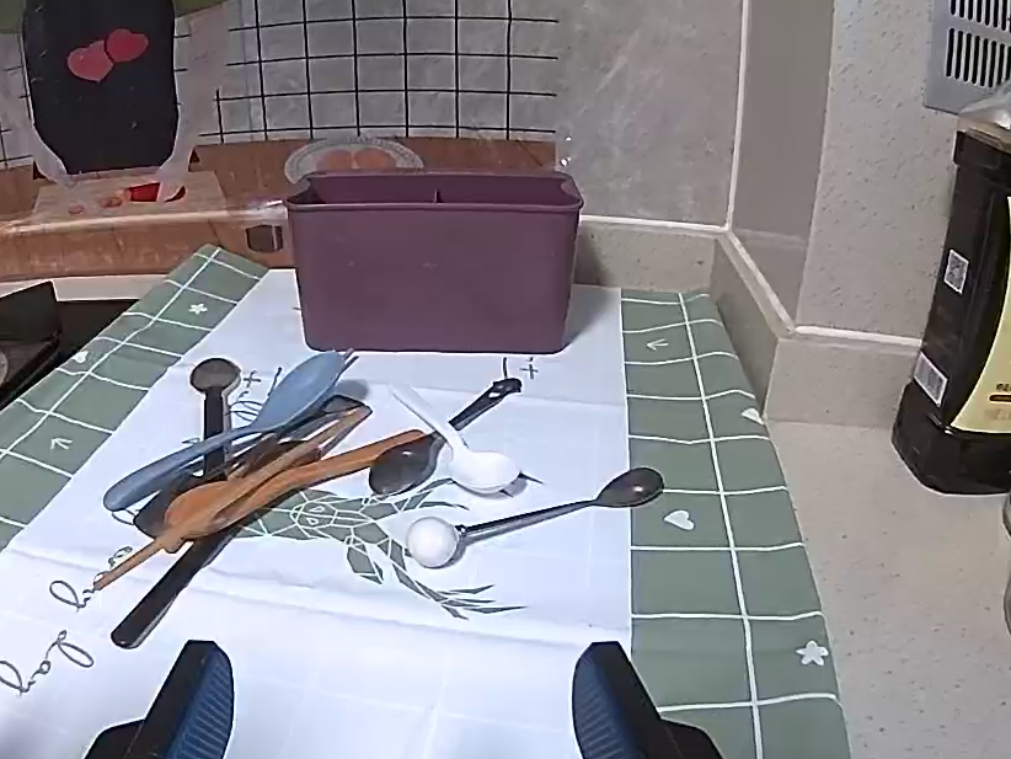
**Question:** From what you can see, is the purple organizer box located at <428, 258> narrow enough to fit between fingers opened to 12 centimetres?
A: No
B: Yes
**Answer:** A

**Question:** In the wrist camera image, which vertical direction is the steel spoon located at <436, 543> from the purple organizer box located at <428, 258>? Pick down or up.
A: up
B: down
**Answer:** B

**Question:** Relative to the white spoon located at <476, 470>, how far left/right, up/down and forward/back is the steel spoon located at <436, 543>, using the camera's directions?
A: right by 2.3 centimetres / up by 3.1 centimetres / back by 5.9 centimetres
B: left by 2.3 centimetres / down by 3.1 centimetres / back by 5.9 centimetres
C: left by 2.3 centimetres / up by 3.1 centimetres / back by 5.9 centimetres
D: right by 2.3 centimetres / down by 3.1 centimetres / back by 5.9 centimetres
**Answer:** B

